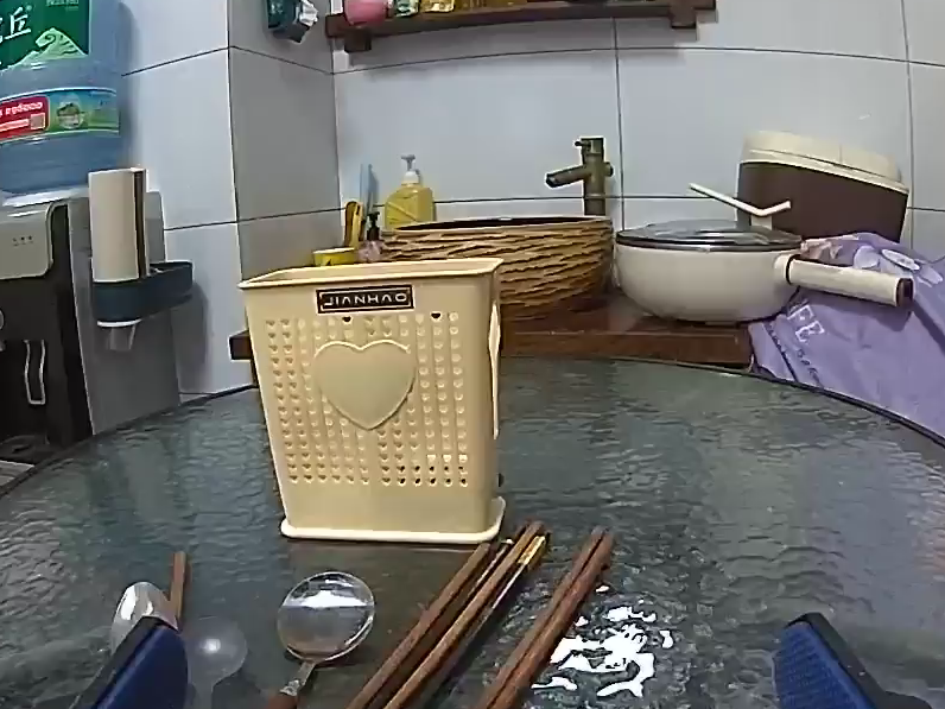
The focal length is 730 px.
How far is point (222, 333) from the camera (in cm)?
120.2
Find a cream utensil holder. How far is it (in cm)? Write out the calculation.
Location: (374, 362)
Opposite edges: (263, 409), (495, 400)
Size in the image = √((495 − 263)² + (409 − 400)²) = 232 px
Actual size ≈ 13.3 cm
Distance = focal length × actual size ÷ size in the image = 730 × 13.3 ÷ 232 = 41.8 cm
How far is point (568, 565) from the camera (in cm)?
38.9
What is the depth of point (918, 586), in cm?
33.0
